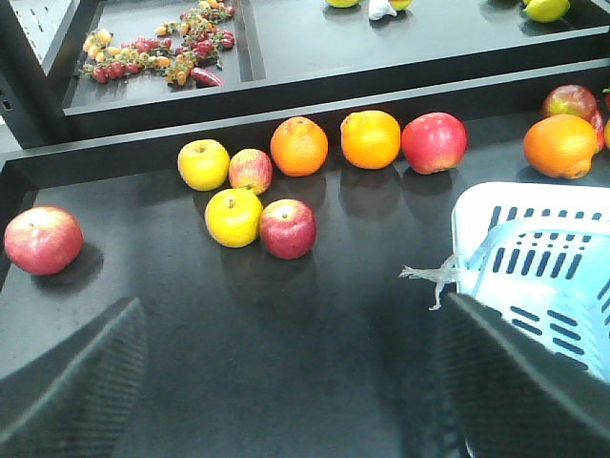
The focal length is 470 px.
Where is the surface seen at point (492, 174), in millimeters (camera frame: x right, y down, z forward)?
(305, -52, 728)

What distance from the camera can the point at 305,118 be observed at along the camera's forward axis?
2.387 ft

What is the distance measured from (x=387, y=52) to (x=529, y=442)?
3.342 ft

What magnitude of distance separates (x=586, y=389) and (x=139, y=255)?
2.146 feet

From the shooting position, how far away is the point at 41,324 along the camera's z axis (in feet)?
1.976

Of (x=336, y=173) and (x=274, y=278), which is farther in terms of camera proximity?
(x=336, y=173)

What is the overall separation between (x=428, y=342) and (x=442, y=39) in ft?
2.424

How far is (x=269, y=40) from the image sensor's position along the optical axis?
1105mm

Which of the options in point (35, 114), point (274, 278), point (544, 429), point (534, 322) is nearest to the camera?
point (544, 429)

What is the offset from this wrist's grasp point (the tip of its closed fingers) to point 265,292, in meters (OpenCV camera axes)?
(-0.037, 0.079, 0.486)

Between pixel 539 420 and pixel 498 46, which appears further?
pixel 498 46

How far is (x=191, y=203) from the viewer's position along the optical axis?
0.739 meters

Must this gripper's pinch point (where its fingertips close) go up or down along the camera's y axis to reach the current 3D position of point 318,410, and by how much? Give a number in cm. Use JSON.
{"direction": "down", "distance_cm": 18.2}

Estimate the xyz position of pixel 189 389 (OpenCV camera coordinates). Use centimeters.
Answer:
(-11.5, 20.1, 52.3)

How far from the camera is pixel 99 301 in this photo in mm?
621

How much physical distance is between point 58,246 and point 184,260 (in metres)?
0.162

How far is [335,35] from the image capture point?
1.095m

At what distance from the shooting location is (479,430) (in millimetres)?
101

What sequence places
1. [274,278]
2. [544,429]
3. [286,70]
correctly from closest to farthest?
[544,429] → [274,278] → [286,70]

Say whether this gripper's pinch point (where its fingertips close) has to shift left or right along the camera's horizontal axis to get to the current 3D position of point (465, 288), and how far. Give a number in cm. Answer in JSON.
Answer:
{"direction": "right", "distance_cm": 15.4}

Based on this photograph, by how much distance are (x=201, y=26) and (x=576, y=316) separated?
967 millimetres

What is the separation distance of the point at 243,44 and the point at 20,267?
709 millimetres

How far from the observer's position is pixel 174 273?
0.642 metres

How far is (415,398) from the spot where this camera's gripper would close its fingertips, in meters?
0.432

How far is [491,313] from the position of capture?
0.104 metres

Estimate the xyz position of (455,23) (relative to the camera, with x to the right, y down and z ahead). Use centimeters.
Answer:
(36.8, -42.0, 108.1)

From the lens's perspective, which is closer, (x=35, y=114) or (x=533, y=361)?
(x=533, y=361)
